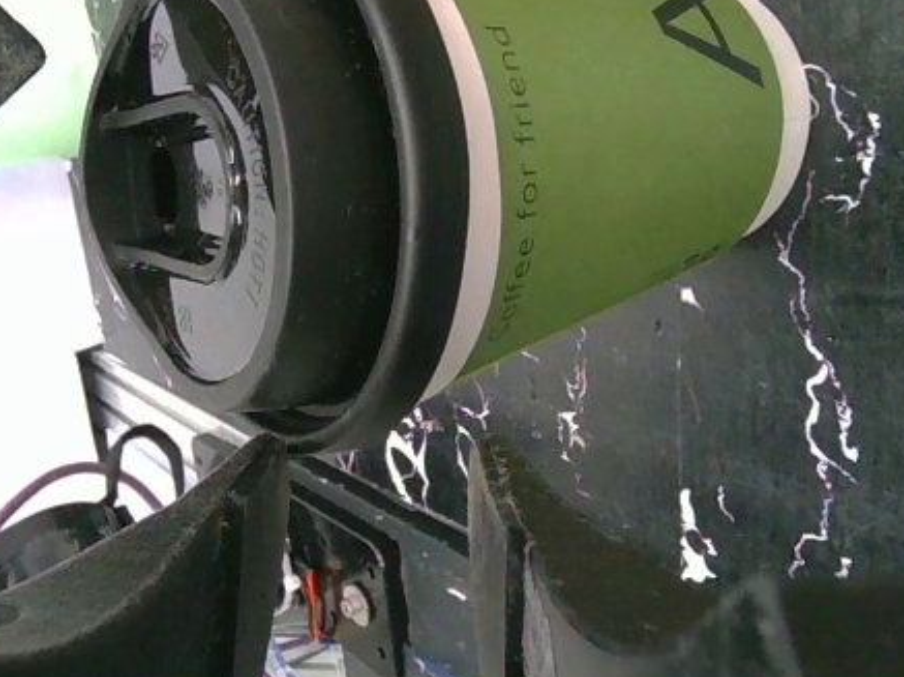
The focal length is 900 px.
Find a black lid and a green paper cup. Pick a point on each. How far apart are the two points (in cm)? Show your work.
Black lid: pixel (238, 139), depth ≈ 12.6 cm
Green paper cup: pixel (439, 129), depth ≈ 11.7 cm
Difference across the image ≈ 2.8 cm
Depth difference = 12.6 - 11.7 = 0.9 cm
Distance = √(difference across the image² + depth difference²) = √(2.8² + 0.9²) = 2.9 cm
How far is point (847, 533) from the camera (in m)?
0.20
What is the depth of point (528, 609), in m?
0.08
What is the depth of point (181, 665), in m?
0.09
